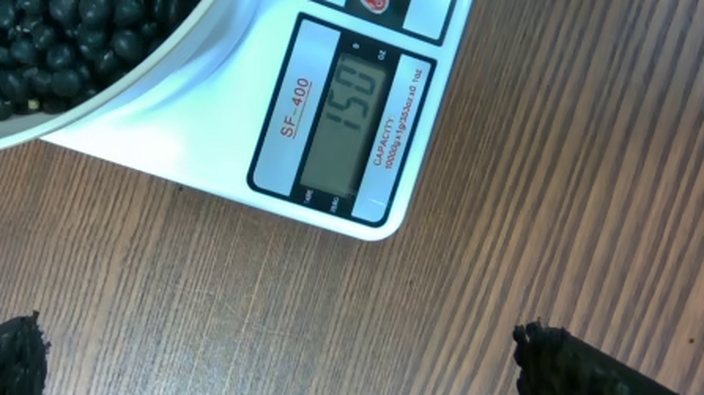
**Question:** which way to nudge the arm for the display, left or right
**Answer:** Right.

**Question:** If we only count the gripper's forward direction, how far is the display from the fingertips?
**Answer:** About 4.3 inches.

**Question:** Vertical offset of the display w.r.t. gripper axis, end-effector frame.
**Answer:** Up 0.3 inches.

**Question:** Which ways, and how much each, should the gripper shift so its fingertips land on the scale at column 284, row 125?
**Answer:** Left 0.1 inches; up 0.1 inches; forward 4.2 inches.

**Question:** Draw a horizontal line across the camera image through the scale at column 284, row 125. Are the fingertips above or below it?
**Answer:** Below.

